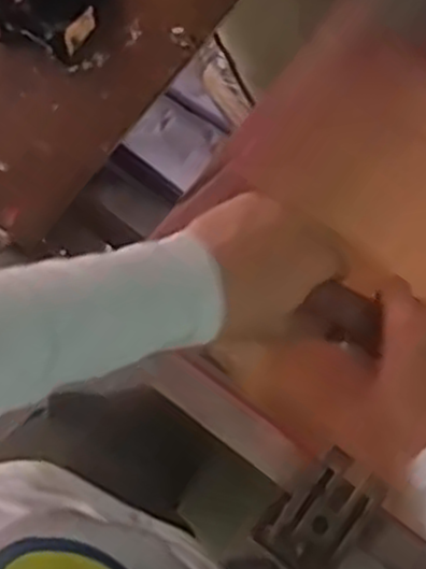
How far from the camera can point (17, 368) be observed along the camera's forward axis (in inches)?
17.09

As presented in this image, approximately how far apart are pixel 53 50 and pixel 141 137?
72.1 cm

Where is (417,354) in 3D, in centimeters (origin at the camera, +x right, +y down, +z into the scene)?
(12.7, 4.2, 49.3)

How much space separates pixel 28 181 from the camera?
0.672 metres

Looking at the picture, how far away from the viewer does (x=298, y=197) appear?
2.122 feet

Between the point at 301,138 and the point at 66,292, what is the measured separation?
0.948 ft

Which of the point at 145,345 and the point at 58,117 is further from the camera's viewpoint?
the point at 58,117

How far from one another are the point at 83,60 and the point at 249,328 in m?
0.310

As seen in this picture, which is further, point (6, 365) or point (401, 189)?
point (401, 189)

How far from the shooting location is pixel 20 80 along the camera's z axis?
67.8 cm

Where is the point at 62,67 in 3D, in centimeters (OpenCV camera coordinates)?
(-12.8, -18.7, 68.1)

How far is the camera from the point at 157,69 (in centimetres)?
68.6

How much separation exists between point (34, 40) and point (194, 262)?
329mm

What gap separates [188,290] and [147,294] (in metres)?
0.024

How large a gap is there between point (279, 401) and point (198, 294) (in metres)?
0.161

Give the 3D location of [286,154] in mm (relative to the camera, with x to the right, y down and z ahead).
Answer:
(60, -107, 644)

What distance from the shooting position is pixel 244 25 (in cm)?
123.3

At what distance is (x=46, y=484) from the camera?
60.6 cm

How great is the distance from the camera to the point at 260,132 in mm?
640

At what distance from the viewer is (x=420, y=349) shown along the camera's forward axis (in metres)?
0.493
